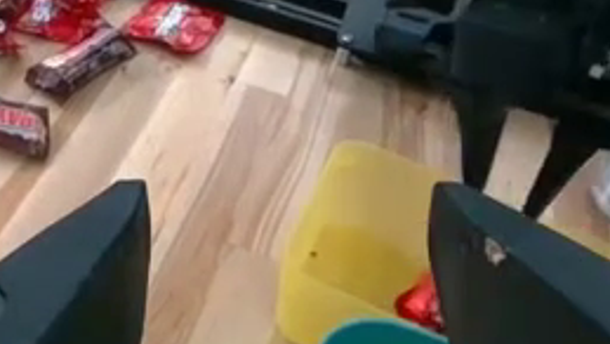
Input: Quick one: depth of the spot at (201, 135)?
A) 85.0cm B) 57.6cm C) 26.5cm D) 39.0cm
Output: B) 57.6cm
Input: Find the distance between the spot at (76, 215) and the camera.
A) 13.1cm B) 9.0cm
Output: B) 9.0cm
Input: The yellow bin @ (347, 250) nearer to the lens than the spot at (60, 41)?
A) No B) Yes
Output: B) Yes
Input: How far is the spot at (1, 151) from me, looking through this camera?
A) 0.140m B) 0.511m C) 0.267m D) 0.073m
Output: B) 0.511m
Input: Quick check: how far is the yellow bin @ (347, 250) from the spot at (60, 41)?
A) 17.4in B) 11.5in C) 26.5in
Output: B) 11.5in
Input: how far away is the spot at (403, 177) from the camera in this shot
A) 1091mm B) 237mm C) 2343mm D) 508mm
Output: D) 508mm
